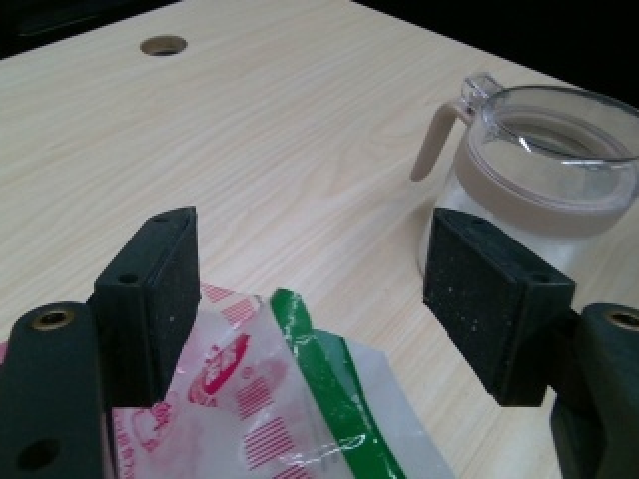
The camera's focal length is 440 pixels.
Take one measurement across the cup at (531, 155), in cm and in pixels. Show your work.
Physical span ≈ 10.6 cm
Edges: (440, 108), (628, 205)
Span in pixels = √((628 - 440)² + (205 - 108)²) = 212 px
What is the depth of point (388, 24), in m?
0.514
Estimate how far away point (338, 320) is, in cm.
24.8
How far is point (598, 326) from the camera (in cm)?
6.7
